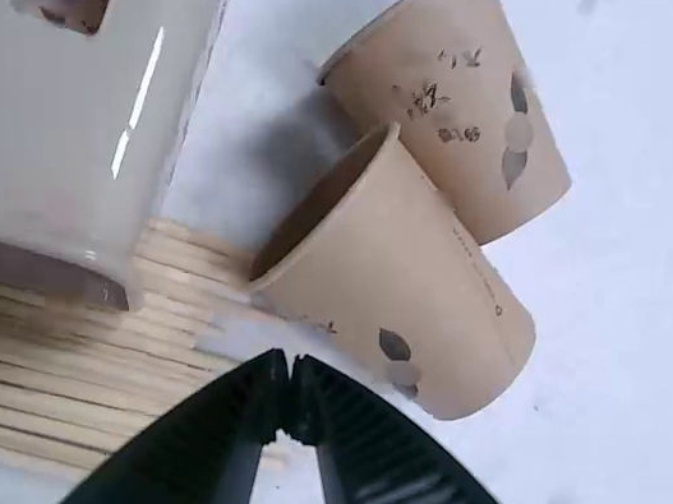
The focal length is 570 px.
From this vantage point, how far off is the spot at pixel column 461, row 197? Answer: about 0.206m
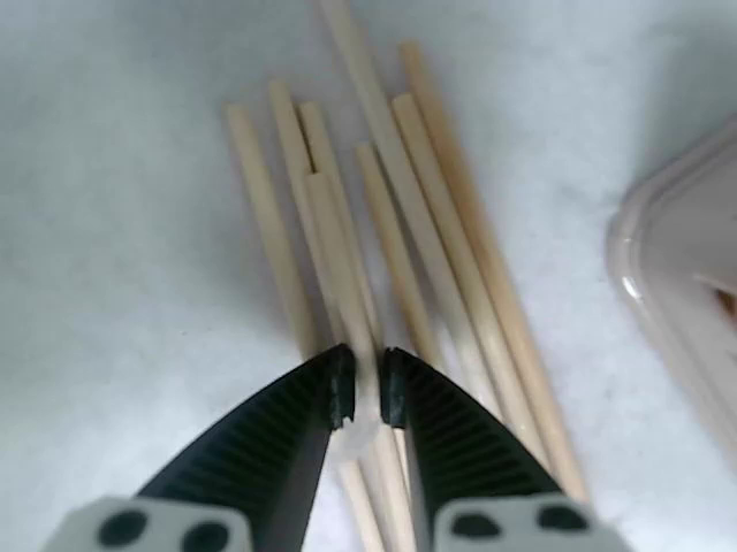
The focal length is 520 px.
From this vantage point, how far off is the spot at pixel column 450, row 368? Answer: about 0.153m
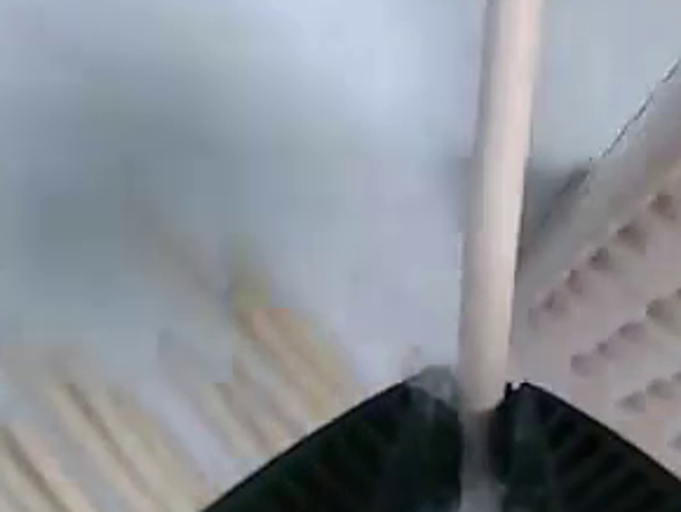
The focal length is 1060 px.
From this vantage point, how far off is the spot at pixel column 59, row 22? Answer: about 0.299m
